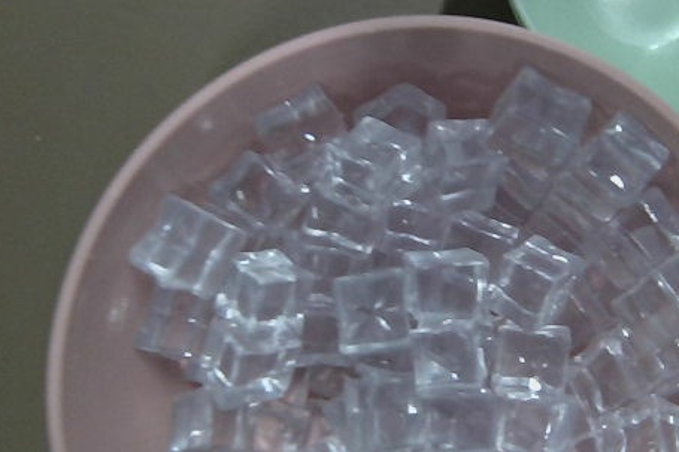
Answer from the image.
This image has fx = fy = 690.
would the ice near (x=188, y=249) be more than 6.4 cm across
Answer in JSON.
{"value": false}

